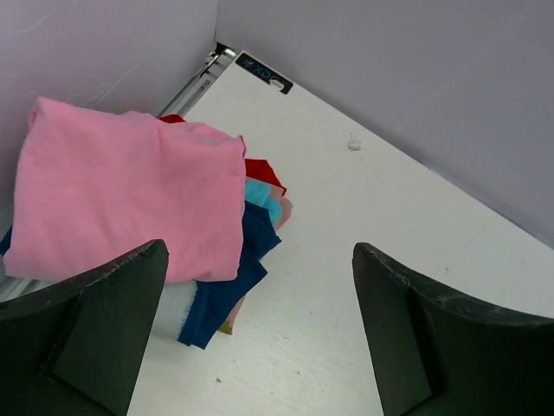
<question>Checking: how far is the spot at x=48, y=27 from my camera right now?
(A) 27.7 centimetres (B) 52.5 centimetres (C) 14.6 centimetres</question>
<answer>(A) 27.7 centimetres</answer>
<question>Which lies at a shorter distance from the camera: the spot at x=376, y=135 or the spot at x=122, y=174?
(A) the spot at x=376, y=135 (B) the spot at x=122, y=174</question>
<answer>(B) the spot at x=122, y=174</answer>
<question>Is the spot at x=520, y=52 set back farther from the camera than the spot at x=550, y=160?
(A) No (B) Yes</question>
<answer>(A) No</answer>
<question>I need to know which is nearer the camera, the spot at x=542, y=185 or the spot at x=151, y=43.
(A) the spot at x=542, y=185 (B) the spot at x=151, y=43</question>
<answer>(B) the spot at x=151, y=43</answer>
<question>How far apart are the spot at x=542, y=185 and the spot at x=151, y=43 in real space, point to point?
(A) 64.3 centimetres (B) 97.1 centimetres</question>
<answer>(A) 64.3 centimetres</answer>
